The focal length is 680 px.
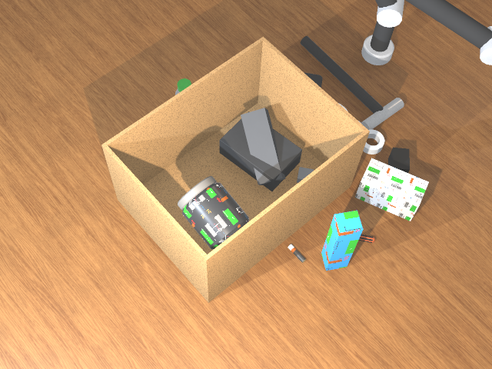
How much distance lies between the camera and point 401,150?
1.465 m

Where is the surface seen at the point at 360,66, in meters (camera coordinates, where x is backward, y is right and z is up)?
(-1.630, 0.274, 0.283)

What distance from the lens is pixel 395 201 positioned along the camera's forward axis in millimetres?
1397

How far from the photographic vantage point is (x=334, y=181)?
1.351 m

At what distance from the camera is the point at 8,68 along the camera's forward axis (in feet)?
5.234

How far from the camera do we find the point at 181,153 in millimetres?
1477

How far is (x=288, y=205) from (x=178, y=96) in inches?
11.74

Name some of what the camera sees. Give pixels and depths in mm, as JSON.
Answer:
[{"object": "block", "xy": [400, 159], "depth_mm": 1454}]

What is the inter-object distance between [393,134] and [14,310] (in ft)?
2.918

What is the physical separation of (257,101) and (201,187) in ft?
1.452

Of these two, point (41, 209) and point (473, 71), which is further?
point (473, 71)

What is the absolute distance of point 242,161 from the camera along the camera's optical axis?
4.756 feet

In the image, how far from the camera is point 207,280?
4.040 feet

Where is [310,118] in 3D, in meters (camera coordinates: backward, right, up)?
(-1.411, 0.135, 0.138)

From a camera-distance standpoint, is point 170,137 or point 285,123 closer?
point 170,137

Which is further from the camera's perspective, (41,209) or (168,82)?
(168,82)

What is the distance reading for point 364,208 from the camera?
1447mm

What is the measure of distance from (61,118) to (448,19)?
0.866 meters
